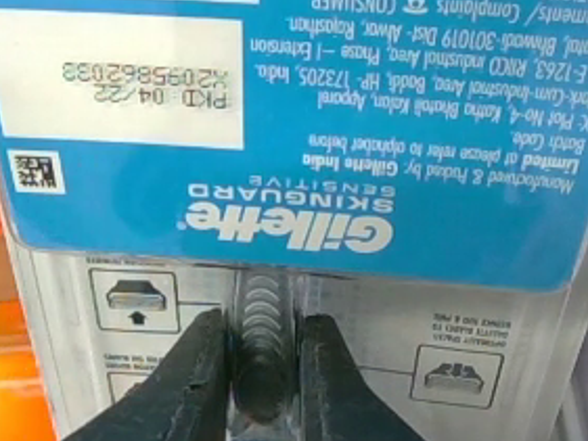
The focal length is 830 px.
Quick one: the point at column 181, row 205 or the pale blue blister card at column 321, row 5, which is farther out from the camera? the point at column 181, row 205
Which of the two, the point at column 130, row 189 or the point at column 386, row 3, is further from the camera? the point at column 130, row 189
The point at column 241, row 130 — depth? 11.3 cm
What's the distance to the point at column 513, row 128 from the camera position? 11.1 cm
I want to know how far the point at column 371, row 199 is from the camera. 11.9 cm
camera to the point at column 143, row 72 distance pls 10.9 cm
